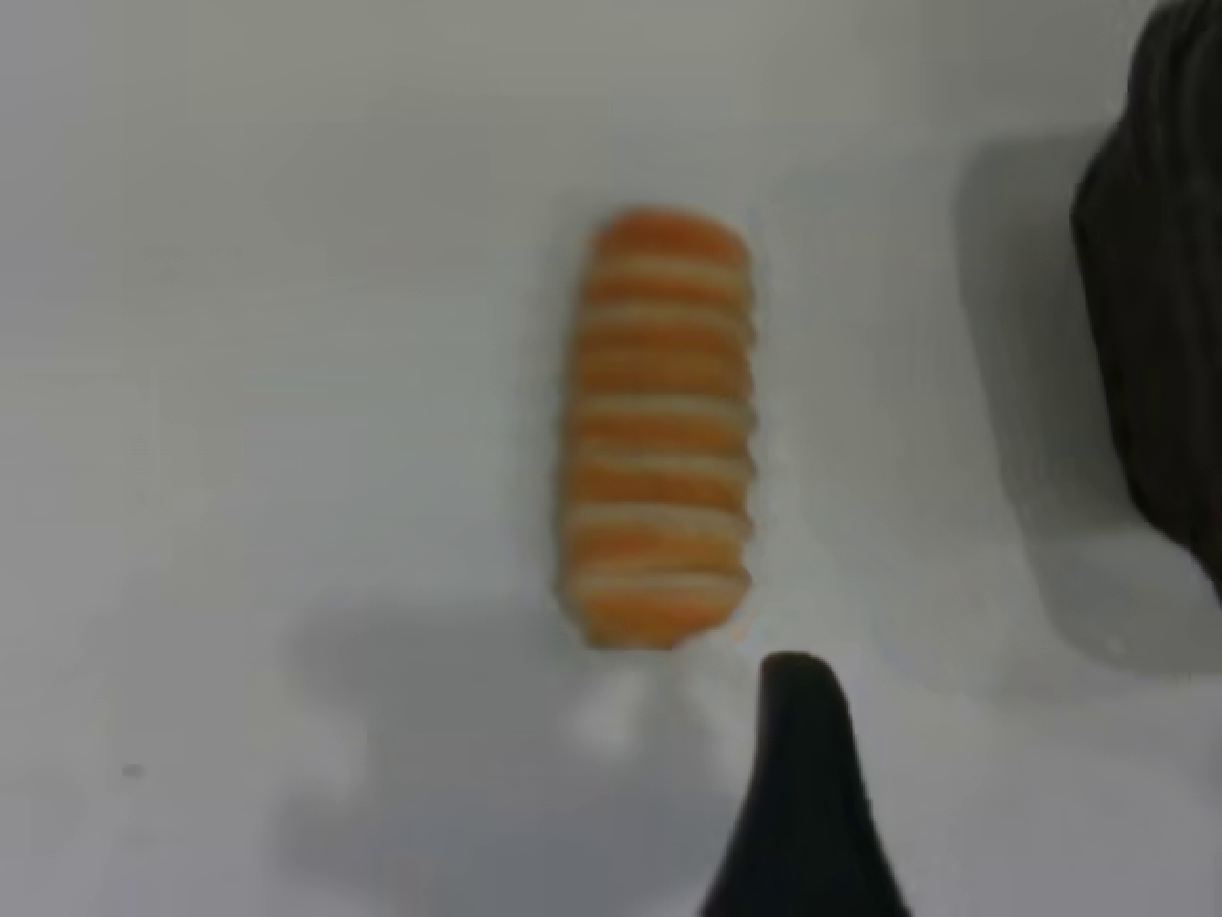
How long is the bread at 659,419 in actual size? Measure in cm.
around 15cm
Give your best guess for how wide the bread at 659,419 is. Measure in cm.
6cm, roughly.
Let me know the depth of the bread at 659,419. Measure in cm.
The depth is 37cm.
